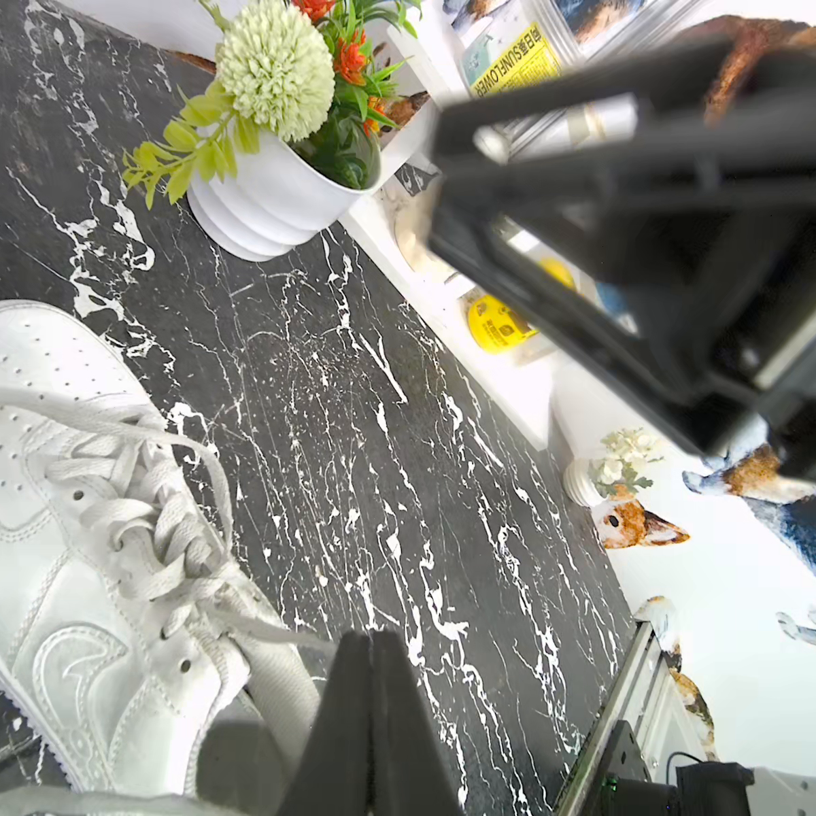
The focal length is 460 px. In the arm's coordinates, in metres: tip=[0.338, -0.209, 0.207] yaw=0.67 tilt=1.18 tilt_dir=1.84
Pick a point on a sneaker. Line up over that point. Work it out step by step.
Sneaker: pixel (96, 596)
Going straight down, the gripper lands at: (181, 673)
Gap right in the picture ≈ -0.026 m
Gap up in the picture ≈ 0.024 m
Picture right, in the arm's axes = (cos(yaw), sin(yaw)) = (cos(0.67), sin(0.67)) = (0.784, 0.621)
Picture up, in the arm's axes = (-sin(yaw), cos(yaw)) = (-0.621, 0.784)
Move = gap right · picture right + gap up · picture up = -0.026 · (0.784, 0.621) + 0.024 · (-0.621, 0.784) = (-0.035, 0.003) m
Target = tip + move = (0.338, -0.209) + (-0.035, 0.003) = (0.303, -0.206) m
Distance to move = √((-0.035)² + 0.003²) = 0.035 m
Lined up before the move (within 0.02 m)? 0.035 ≥ 0.02, so no
